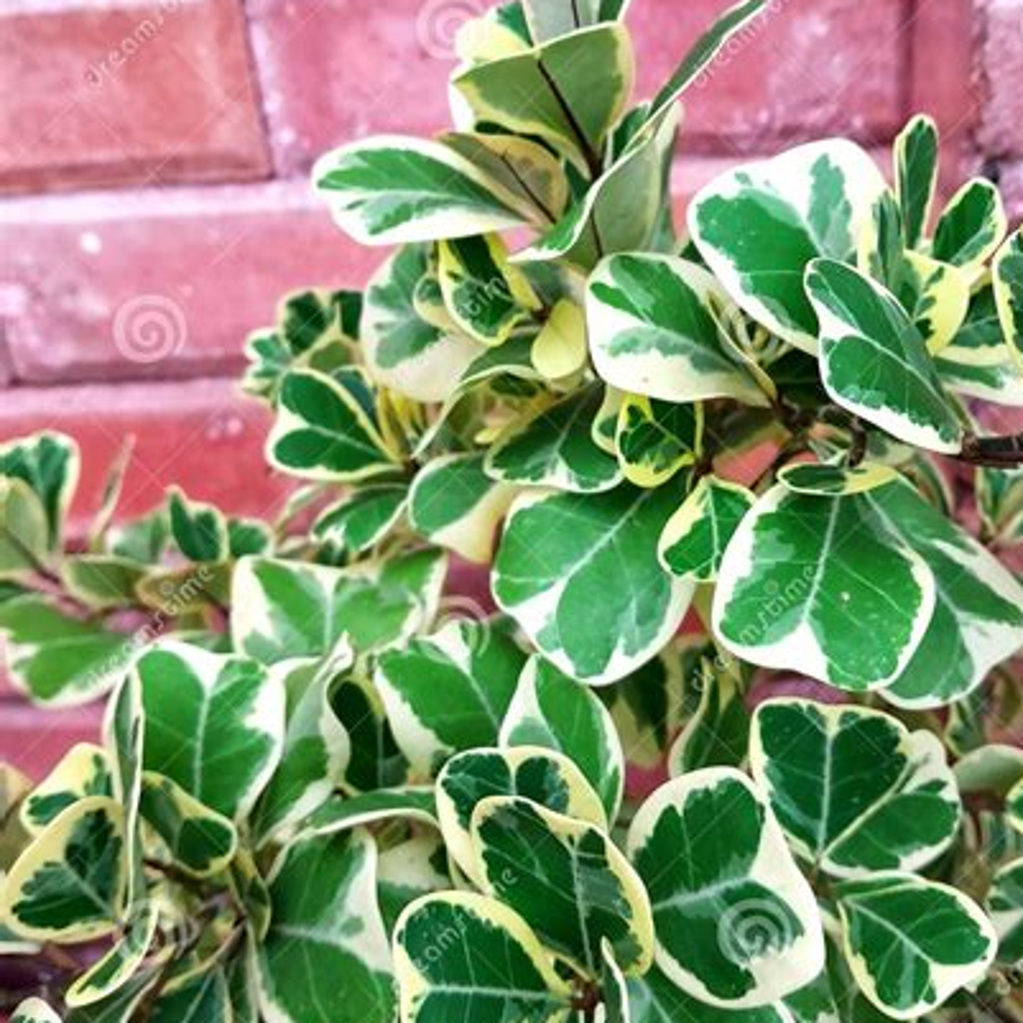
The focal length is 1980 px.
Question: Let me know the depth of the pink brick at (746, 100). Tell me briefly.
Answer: The camera is 0.609 metres from the pink brick at (746, 100).

